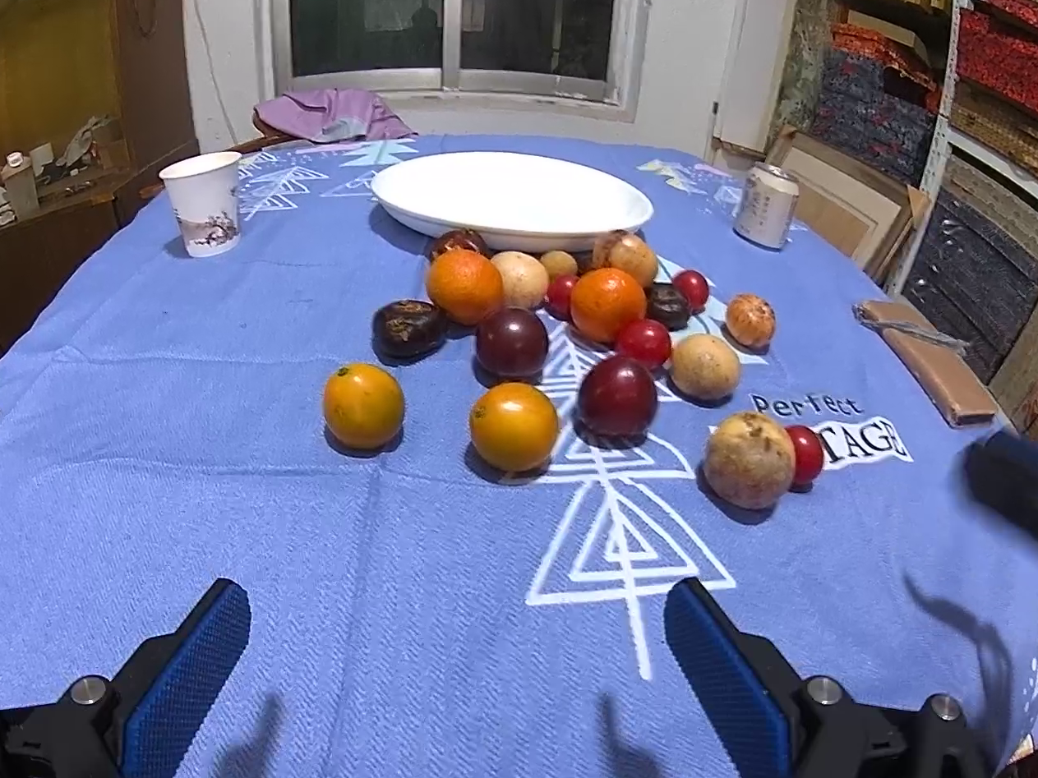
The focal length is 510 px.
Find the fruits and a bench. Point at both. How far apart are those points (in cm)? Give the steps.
Fruits: pixel (512, 342), depth ~ 25.0 cm
Bench: pixel (218, 478), depth ~ 21.1 cm
Gap in the image plane ~ 15.1 cm
Depth gap = 25.0 - 21.1 = 3.9 cm
Distance = sqrt(gap in the image plane**2 + depth gap**2) = sqrt(15.1**2 + 3.9**2) = 15.6 cm
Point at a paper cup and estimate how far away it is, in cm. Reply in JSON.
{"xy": [203, 204], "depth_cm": 35.3}
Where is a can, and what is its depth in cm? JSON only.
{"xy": [766, 204], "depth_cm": 42.4}
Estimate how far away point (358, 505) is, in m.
0.204
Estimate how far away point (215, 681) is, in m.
0.086
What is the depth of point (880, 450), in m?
0.231
